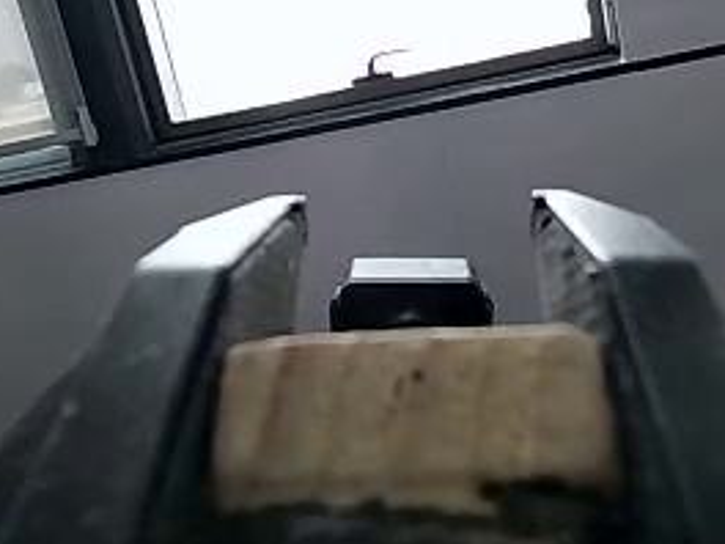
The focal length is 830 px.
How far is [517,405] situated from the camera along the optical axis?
68 millimetres

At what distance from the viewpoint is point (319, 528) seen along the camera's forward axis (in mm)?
69

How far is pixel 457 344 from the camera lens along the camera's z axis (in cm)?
7.1

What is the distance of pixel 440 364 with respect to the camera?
0.231 ft

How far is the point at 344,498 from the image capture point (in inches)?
2.64

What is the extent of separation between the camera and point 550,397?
0.223ft

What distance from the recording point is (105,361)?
0.072 m

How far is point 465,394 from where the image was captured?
69mm

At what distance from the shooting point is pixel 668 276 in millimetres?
72
